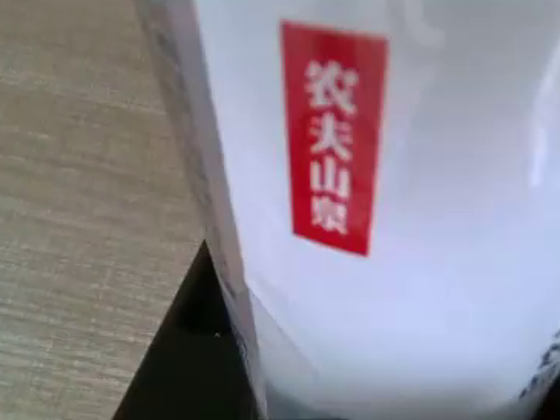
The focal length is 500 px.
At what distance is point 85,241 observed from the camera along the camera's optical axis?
18.4cm

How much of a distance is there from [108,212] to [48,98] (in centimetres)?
6.1

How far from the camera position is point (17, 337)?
0.164 meters

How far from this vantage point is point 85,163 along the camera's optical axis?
19.8 centimetres

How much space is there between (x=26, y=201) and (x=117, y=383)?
2.97 inches

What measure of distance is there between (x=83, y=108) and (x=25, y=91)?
0.024 m

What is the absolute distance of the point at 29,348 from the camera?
163 mm

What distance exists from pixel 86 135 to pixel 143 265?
0.205ft

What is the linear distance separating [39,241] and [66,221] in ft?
0.037

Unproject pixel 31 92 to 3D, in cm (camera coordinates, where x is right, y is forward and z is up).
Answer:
(-10.2, 21.4, 4.9)

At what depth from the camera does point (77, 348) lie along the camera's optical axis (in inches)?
6.50

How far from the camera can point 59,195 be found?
0.190m

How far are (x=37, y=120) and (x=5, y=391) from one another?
4.15 inches

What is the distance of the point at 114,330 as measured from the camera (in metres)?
0.170

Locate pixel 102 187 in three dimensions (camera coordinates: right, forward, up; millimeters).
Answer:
(-67, 194, 9)

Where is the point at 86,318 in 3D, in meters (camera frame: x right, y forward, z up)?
(-0.064, 0.171, -0.036)

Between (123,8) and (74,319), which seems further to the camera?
(123,8)

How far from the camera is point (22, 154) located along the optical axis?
19.9cm

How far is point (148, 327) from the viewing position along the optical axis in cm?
17.2
